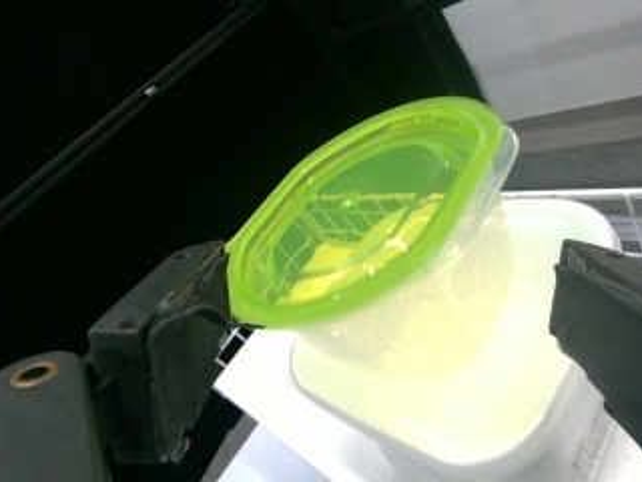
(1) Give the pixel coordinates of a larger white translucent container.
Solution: <450, 382>
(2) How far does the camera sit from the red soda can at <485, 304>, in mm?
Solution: Not visible.
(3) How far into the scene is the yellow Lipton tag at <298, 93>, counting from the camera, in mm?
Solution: Yellow Lipton tag not visible.
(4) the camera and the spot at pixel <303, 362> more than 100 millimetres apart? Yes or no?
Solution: Yes.
